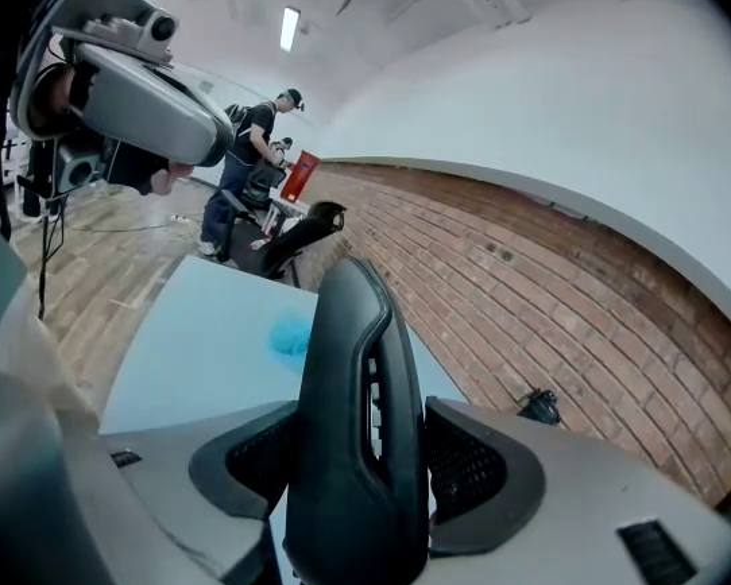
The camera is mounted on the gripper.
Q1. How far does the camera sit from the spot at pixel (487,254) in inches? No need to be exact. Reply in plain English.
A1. The camera is 26 inches from the spot at pixel (487,254).

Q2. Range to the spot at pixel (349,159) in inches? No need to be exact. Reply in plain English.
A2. Maybe 73 inches.

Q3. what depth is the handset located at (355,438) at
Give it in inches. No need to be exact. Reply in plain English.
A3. Around 3 inches.

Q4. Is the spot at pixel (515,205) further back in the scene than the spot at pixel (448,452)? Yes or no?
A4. Yes.

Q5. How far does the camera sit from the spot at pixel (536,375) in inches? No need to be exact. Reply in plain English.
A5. That's 17 inches.

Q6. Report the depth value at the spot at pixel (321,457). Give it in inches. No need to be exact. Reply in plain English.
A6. 3 inches.

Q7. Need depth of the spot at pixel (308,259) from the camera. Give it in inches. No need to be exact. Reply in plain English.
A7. Depth: 83 inches.

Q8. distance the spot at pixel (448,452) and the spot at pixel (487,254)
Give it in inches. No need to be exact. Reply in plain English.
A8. It's about 29 inches.

